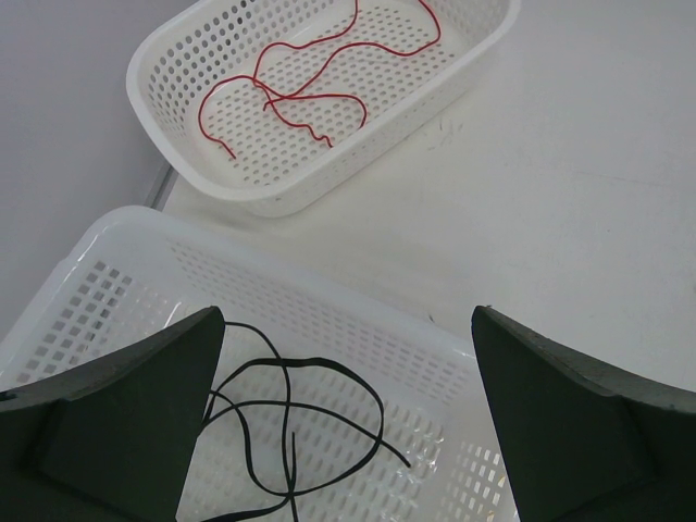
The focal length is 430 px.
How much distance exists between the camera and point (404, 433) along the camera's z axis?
33.5cm

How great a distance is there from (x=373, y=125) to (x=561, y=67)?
10.00 inches

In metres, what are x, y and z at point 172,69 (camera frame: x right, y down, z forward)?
(-0.186, -0.207, 0.440)

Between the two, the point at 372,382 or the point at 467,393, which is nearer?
the point at 467,393

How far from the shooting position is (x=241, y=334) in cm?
37.7

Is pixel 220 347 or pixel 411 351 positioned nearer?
pixel 220 347

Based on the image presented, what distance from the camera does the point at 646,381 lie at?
84 mm

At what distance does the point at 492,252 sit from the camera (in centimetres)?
38.7

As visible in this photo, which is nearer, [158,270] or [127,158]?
[158,270]

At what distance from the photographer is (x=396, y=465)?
1.071 feet

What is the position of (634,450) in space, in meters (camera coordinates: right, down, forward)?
(0.044, 0.028, 0.065)

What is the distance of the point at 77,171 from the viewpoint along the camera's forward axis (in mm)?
409

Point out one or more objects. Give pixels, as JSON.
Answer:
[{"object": "black cable", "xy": [286, 401]}, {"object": "red cable", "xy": [310, 98]}]

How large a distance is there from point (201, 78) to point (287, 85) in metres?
0.095

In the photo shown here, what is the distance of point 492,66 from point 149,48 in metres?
0.355

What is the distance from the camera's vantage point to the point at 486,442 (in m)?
0.277

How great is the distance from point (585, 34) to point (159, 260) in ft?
1.643

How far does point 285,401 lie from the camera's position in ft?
1.157
